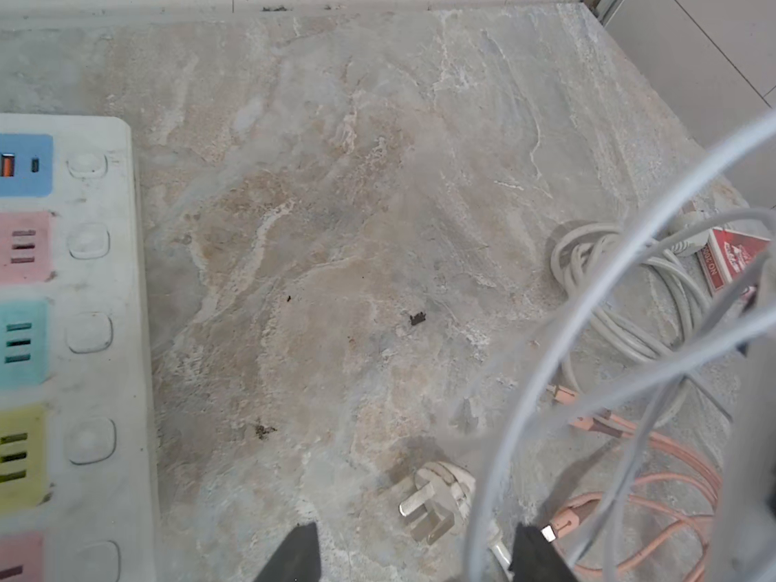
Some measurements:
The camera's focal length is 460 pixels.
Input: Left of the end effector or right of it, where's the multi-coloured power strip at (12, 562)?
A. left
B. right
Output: A
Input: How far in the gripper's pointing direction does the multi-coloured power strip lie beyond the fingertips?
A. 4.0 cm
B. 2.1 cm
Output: A
